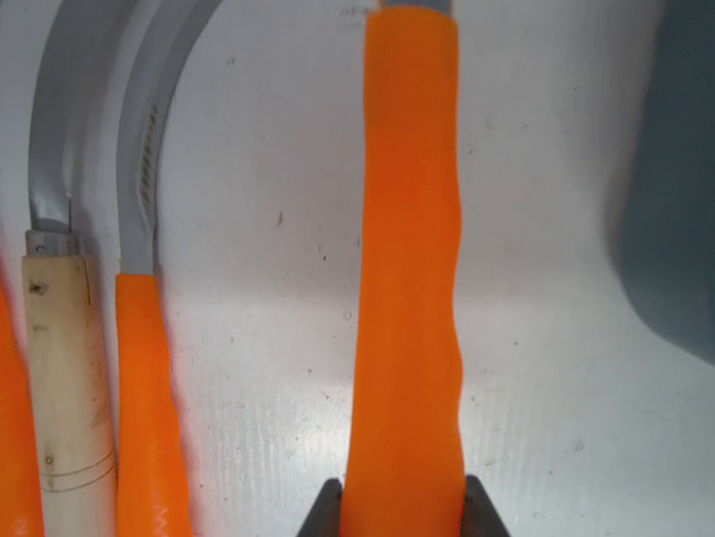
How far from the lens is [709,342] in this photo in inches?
4.50

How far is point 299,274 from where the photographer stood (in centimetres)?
15.8

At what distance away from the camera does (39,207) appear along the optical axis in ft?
0.48

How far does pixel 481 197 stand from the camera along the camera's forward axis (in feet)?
0.51

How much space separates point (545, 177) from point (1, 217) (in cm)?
22.0

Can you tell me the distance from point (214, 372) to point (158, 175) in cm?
8.0

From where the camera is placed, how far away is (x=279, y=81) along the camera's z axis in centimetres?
14.6

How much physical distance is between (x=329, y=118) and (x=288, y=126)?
17mm

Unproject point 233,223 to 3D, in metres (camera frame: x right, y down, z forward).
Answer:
(-0.050, -0.017, 0.154)

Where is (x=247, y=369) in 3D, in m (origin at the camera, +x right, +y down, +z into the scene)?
(-0.047, 0.041, 0.163)

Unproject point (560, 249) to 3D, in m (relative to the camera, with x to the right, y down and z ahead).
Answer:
(0.088, -0.008, 0.161)

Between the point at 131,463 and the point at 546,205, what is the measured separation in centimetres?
19.5

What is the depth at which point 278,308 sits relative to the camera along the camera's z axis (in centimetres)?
16.0

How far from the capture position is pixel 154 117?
5.73 inches

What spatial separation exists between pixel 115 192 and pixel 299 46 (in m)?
0.09

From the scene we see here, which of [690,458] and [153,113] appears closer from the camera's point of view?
[153,113]

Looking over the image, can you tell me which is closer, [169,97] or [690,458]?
[169,97]

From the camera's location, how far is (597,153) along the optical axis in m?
0.15

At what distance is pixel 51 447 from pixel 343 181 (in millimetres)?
146

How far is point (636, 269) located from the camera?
147 millimetres
